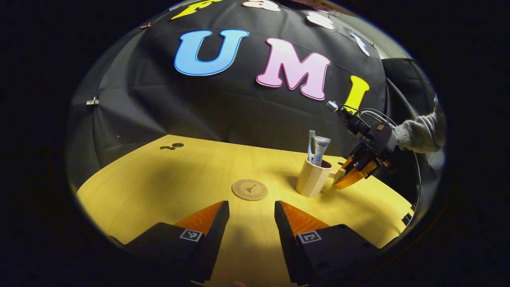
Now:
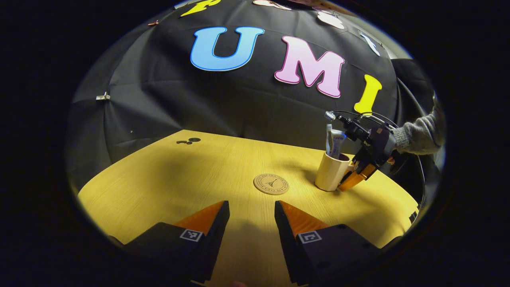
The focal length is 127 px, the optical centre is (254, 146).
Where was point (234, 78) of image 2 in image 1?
[217, 82]
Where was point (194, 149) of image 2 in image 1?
[178, 154]
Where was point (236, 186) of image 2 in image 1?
[215, 192]
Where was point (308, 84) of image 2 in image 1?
[291, 87]
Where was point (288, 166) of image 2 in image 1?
[269, 171]
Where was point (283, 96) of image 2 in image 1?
[265, 100]
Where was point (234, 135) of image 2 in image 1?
[218, 140]
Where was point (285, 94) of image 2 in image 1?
[267, 98]
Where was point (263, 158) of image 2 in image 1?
[244, 163]
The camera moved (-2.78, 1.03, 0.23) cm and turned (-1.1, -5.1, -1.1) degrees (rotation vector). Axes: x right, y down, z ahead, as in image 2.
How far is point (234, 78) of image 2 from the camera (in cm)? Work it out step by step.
Same point in image 1: (217, 82)
Lens distortion: too large to triangulate
Depth ≈ 46.3 cm
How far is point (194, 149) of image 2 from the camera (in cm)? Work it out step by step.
Same point in image 1: (178, 154)
Lens distortion: too large to triangulate
Depth ≈ 42.5 cm
